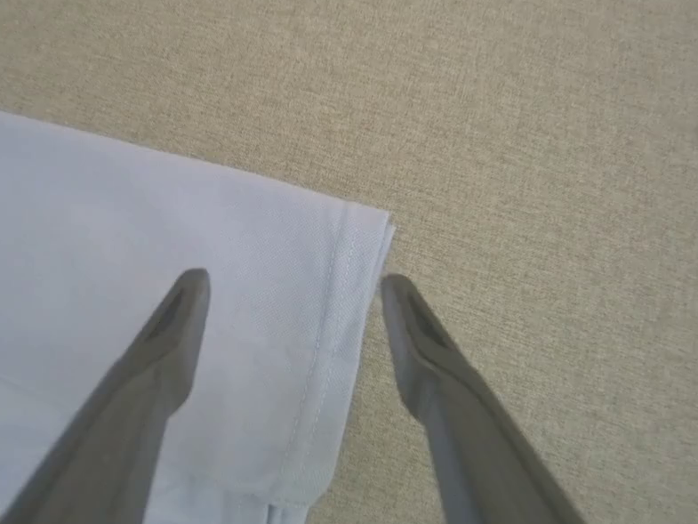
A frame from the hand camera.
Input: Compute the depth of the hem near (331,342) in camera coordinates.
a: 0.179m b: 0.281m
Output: a
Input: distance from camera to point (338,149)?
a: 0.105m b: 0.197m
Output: b
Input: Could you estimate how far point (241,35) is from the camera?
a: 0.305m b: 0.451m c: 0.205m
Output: c
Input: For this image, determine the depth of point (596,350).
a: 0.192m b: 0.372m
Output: a
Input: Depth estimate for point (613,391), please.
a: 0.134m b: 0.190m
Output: b
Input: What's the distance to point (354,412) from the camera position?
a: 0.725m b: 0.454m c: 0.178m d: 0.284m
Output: c
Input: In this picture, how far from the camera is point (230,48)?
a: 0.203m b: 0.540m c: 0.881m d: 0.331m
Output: a
